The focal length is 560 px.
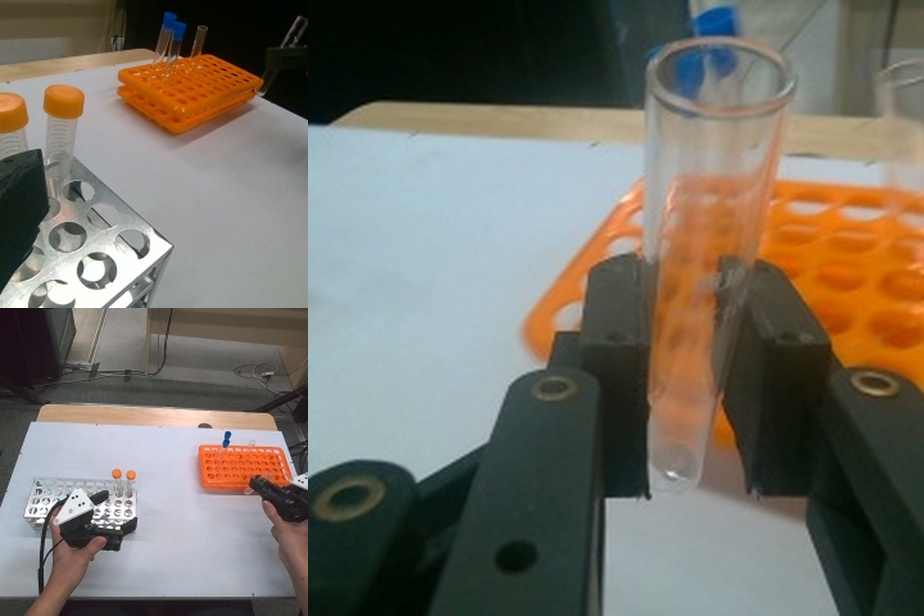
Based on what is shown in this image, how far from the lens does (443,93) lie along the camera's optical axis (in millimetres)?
1245

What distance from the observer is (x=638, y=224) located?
10.10 inches

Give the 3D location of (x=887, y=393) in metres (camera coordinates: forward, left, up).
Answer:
(0.069, -0.034, -0.011)

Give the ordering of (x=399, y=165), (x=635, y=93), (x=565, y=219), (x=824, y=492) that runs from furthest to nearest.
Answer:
(x=635, y=93)
(x=399, y=165)
(x=565, y=219)
(x=824, y=492)

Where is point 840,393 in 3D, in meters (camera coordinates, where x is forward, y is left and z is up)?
(0.069, -0.029, -0.011)

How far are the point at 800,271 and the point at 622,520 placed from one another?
114 millimetres

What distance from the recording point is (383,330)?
1.041 feet

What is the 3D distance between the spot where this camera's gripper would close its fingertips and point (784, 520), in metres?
0.111

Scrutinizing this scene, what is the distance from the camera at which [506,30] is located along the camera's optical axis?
1.333m

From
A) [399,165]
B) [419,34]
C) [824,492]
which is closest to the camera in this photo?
[824,492]

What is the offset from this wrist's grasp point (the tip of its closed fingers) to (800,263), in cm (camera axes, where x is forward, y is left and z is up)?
(10.0, -5.7, 2.4)

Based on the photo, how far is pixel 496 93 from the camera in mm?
1363

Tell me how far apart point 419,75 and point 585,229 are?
1.024 meters

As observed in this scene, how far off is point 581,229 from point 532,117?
0.255 meters

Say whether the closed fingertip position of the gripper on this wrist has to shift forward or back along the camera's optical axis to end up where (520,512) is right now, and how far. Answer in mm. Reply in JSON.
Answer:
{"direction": "back", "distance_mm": 61}

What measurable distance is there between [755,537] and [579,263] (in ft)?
0.420

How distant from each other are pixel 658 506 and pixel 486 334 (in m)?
0.137

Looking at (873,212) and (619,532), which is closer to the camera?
(619,532)

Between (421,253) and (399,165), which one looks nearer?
(421,253)

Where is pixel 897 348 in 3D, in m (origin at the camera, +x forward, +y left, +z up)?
(0.174, -0.090, -0.013)

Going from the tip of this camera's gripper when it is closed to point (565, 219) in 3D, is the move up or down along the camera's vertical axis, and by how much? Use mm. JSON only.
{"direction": "up", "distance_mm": 64}

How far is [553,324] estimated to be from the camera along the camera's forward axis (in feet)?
0.717

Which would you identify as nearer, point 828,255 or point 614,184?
point 828,255

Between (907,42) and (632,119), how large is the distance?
112.7 cm

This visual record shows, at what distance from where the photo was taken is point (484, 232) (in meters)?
0.372

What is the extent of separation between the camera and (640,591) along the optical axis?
183mm

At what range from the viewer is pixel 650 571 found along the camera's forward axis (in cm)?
18.7
